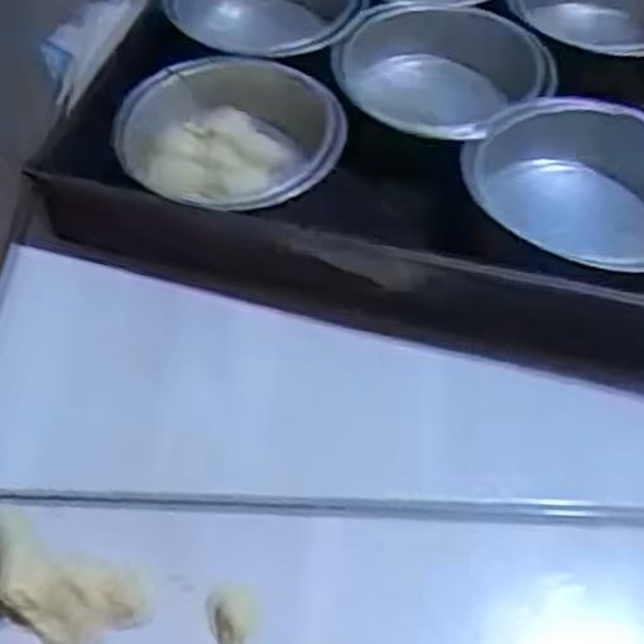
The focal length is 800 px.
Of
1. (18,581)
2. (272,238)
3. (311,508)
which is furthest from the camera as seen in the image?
(272,238)

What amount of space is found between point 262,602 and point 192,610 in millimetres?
36

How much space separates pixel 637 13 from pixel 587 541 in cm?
51.9

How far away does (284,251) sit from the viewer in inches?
20.86

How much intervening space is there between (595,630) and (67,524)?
28.6 centimetres

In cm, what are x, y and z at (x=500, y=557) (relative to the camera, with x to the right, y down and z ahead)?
(9.6, 12.7, 43.8)

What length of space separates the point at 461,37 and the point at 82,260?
365 millimetres

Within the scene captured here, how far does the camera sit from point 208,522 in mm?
444

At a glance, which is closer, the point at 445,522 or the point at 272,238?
the point at 445,522

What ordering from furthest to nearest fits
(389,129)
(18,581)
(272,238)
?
(389,129) → (272,238) → (18,581)

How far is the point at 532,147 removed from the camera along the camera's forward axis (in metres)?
0.607

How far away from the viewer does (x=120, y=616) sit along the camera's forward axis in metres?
0.406

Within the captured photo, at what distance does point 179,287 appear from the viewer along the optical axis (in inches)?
21.73

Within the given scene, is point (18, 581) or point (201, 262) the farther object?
point (201, 262)

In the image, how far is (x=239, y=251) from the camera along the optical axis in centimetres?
54.4

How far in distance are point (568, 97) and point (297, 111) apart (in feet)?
0.658

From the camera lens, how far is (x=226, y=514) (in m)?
0.449

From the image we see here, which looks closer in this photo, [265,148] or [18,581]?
[18,581]

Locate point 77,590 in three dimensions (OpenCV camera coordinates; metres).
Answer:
(-0.125, 0.137, 0.405)

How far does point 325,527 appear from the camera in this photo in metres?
0.445

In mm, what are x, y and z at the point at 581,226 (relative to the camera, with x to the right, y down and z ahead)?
(197, -73, 620)

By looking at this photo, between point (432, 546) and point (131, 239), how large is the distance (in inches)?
11.44

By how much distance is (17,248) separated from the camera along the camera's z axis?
56.5cm
